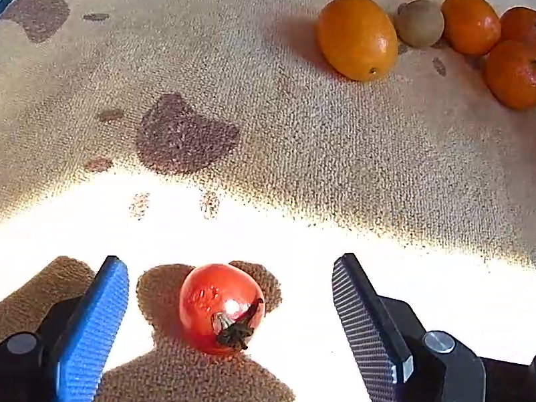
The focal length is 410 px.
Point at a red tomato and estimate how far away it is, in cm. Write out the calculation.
Position in the image: (214, 304)
Endpoints: (179, 289), (255, 329)
Apparent size = √((255 − 179)² + (329 − 289)²) = 86 px
True size ≈ 2.5 cm
Depth = focal length × true size ÷ apparent size = 410 × 2.5 ÷ 86 = 11.9 cm
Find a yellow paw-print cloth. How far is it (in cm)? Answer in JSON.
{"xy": [206, 48], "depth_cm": 20.2}
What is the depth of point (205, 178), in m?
0.162
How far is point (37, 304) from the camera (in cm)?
12.7
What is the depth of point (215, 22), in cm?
21.7
